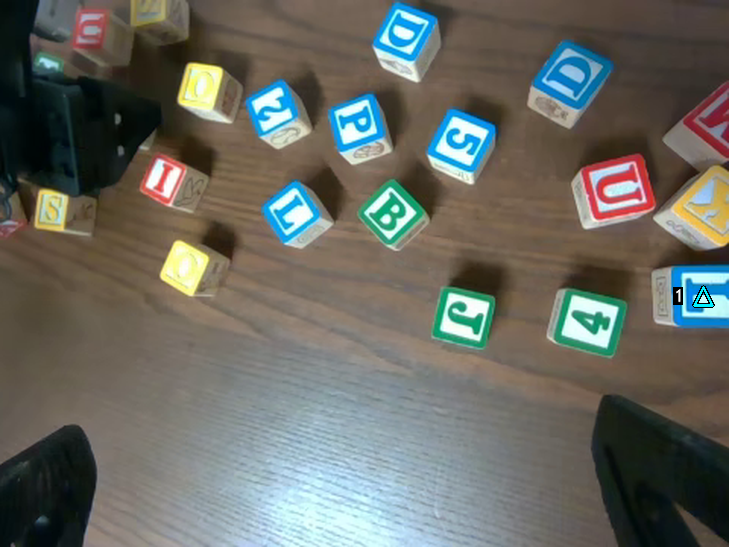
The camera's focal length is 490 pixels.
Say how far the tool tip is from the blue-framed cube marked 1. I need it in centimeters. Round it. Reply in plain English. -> Distance is 24 centimeters.
